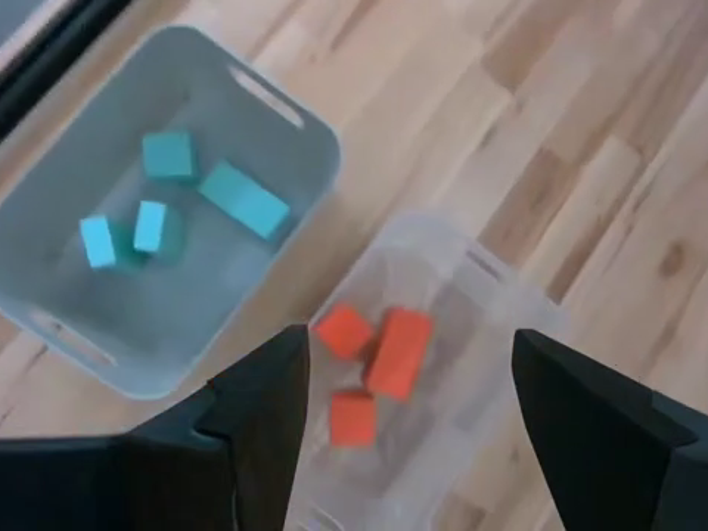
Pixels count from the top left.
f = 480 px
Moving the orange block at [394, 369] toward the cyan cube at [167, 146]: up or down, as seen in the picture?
up
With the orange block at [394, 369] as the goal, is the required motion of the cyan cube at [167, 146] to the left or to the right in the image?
right
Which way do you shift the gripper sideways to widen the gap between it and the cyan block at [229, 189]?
right
